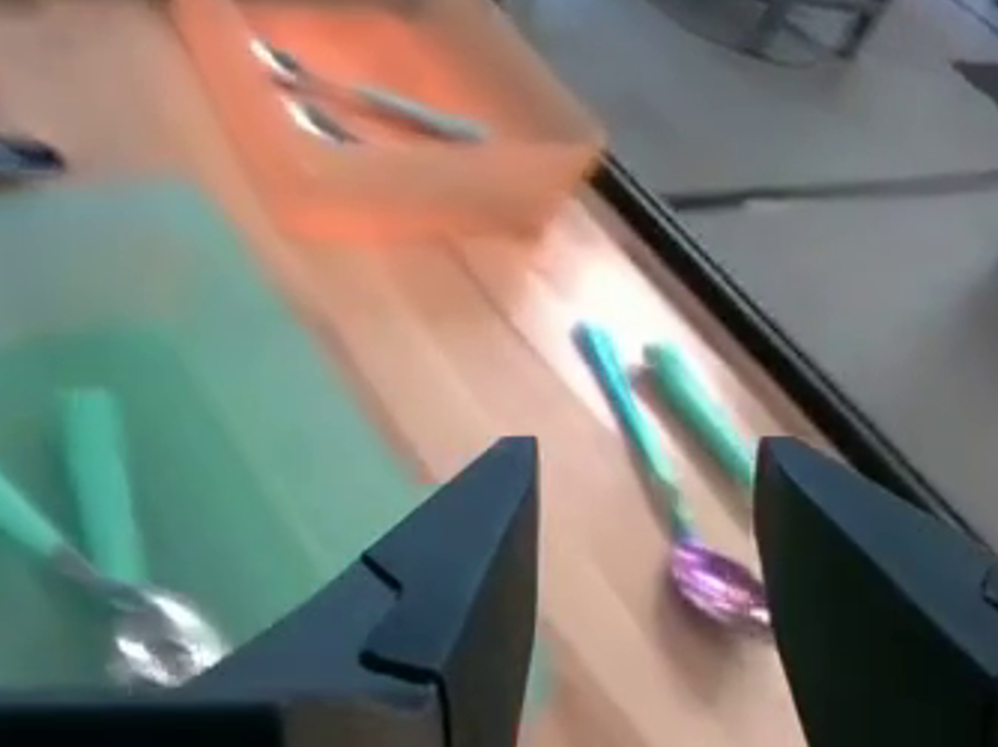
[request] From the camera's view, which side of the patterned teal handle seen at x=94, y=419, right or left, is farther from the gripper?
[A] right [B] left
[reply] B
[request] A gripper heading camera-left to come level with the patterned teal handle halts here. Which error is this, overshot or stopped short?
[A] overshot [B] stopped short
[reply] B
